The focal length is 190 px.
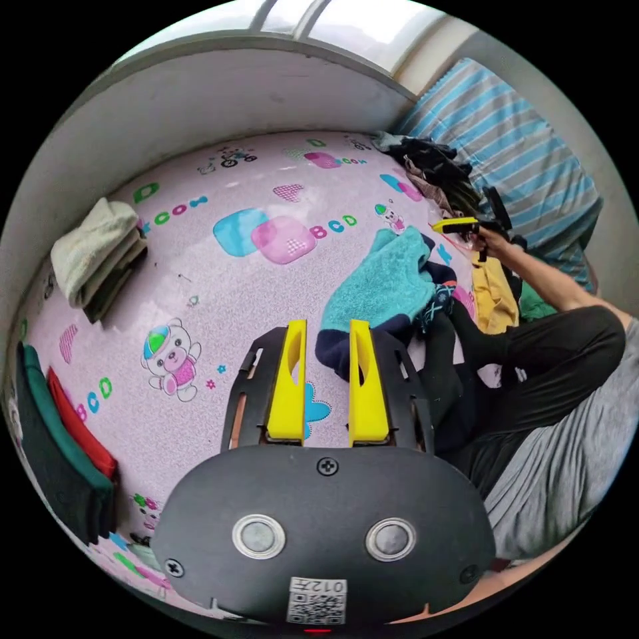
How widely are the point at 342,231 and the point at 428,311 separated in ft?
1.028

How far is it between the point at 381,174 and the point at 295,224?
2.032ft

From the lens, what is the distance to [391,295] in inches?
13.37

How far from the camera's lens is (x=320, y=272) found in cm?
42.2

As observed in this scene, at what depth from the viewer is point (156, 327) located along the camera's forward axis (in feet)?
0.926

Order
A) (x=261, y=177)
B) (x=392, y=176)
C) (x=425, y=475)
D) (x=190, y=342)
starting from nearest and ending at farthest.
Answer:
(x=425, y=475) → (x=190, y=342) → (x=261, y=177) → (x=392, y=176)

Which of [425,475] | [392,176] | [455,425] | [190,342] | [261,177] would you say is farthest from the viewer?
[392,176]

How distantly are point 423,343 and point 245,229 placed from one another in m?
0.534

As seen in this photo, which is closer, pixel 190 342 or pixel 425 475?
pixel 425 475

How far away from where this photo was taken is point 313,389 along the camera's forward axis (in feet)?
1.139

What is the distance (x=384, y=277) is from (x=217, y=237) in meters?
0.381

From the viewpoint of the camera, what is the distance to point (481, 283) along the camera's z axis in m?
0.610

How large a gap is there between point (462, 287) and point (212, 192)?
92.1 centimetres

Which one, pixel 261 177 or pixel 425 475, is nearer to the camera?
pixel 425 475

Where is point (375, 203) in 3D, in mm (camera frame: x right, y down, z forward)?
(197, -442, 581)

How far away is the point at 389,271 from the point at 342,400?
10.81 inches

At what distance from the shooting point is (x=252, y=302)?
1.171ft

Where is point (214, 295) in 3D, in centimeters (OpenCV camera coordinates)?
(-21.3, -5.9, 33.7)

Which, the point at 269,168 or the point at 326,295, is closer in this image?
the point at 326,295

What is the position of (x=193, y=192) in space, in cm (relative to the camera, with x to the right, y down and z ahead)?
(-36.7, -37.9, 38.1)

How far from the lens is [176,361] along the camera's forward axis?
0.926 ft

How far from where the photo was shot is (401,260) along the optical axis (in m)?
0.385

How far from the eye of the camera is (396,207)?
0.619 meters
